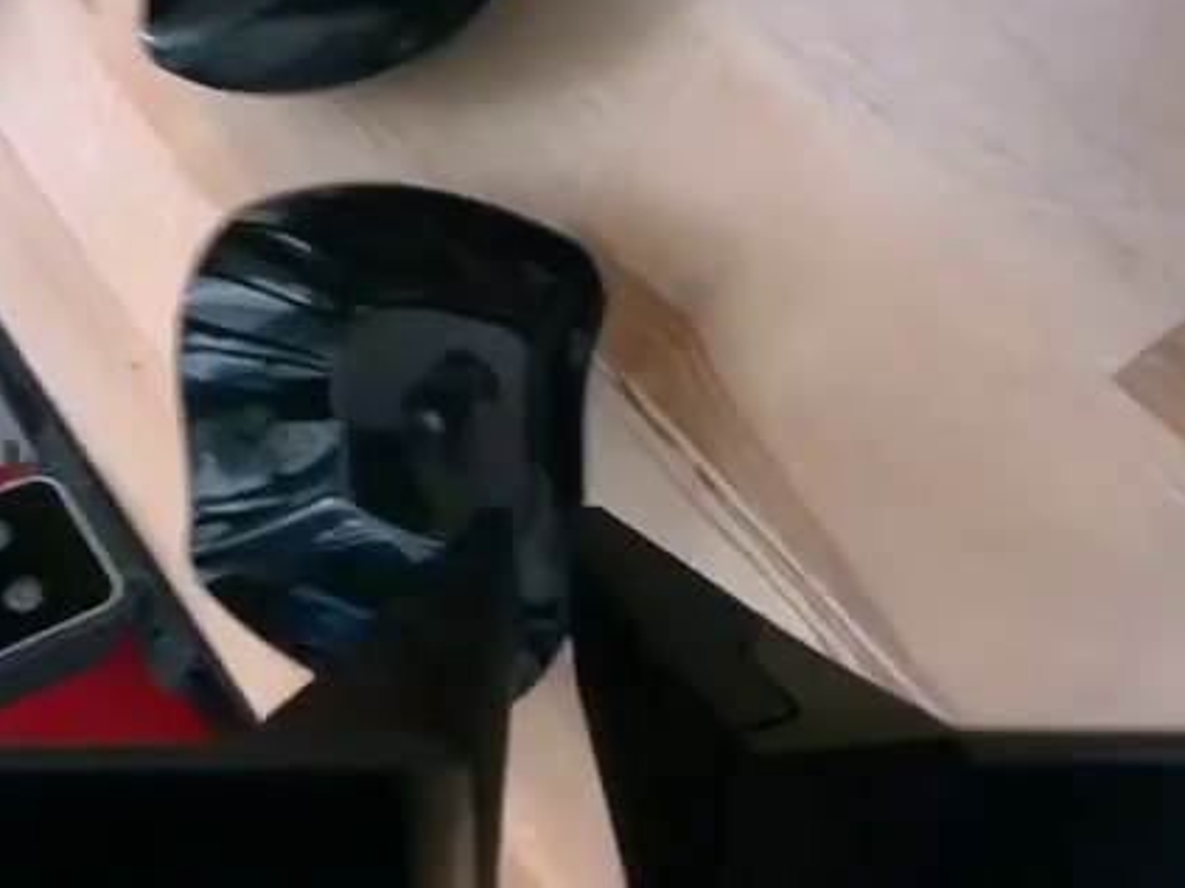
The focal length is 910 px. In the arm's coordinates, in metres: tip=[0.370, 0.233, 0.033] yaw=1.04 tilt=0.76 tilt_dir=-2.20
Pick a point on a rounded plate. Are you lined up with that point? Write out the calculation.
Rounded plate: at (362, 413)
Going straight down, the gripper lands at: (697, 461)
Offset right in the image ≈ -0.035 m
Offset up in the image ≈ 0.008 m
Image right, in the arm's axes = (cos(yaw), sin(yaw)) = (cos(1.04), sin(1.04)) = (0.506, 0.862)
Image up, in the arm's axes = (-sin(yaw), cos(yaw)) = (-0.862, 0.506)
Move = offset right × image right + offset up × image up = -0.035 × (0.506, 0.862) + 0.008 × (-0.862, 0.506) = (-0.025, -0.026) m
Target = tip + move = (0.370, 0.233) + (-0.025, -0.026) = (0.345, 0.207) m
Distance to move = √((-0.025)² + (-0.026)²) = 0.036 m
Lined up (within 0.02 m)? 0.036 ≥ 0.02, so no
